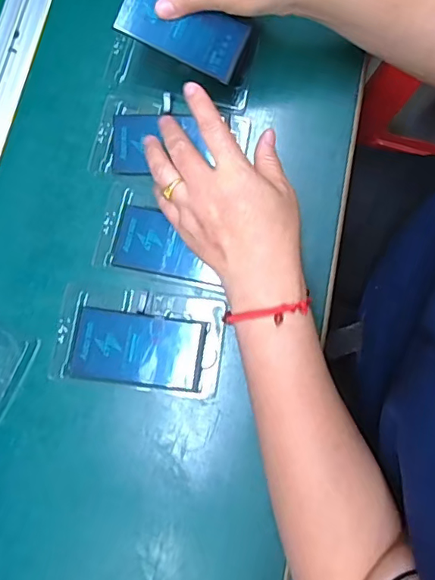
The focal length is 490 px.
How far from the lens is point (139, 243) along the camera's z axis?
41.1cm

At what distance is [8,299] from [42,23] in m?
0.259

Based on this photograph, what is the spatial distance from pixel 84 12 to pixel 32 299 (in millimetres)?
267

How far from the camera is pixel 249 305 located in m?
0.337

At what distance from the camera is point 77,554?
16.52 inches

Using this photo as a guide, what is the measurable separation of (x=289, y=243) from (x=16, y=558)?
0.299 m

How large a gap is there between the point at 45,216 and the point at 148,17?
0.184 meters

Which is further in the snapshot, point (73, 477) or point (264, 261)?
point (73, 477)

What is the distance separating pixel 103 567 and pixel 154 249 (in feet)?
0.746

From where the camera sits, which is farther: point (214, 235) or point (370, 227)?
point (370, 227)

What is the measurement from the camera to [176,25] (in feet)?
1.151

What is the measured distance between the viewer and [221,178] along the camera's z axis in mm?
327

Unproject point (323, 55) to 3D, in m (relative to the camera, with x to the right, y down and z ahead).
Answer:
(0.096, -0.215, 0.405)

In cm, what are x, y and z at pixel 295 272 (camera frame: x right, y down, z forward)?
(5.4, -1.7, 33.8)

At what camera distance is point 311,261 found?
40.1 cm

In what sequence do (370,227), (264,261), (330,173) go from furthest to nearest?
1. (370,227)
2. (330,173)
3. (264,261)

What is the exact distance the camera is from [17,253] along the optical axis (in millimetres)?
423

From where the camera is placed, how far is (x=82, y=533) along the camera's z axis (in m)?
0.418

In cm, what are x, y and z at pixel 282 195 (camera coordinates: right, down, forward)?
(4.6, -7.0, 33.6)

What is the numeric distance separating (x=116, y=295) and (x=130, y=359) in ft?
0.166

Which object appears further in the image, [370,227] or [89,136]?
[370,227]

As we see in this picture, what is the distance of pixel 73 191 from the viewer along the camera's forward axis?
421 mm

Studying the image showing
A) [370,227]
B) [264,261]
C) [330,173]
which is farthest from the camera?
[370,227]
